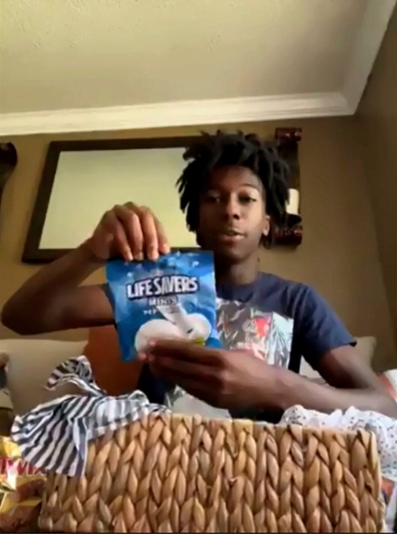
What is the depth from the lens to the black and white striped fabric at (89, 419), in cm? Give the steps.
Edge pixels: (30, 464), (138, 390)
Actual size parallel to the image plane: about 14.1 cm
Size in the image = sqrt((138 - 30)^2 + (464 - 390)^2) = 131 px
Focal length: about 630 px
Depth = focal length * actual size / size in the image = 630 * 14.1 / 131 = 67.8 cm
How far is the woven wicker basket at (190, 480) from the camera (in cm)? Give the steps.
Edge pixels: (47, 478), (381, 478)
Actual size parallel to the image plane: about 32.6 cm
Size in the image = 381 - 47 = 334 px
Depth = focal length * actual size / size in the image = 630 * 32.6 / 334 = 61.5 cm
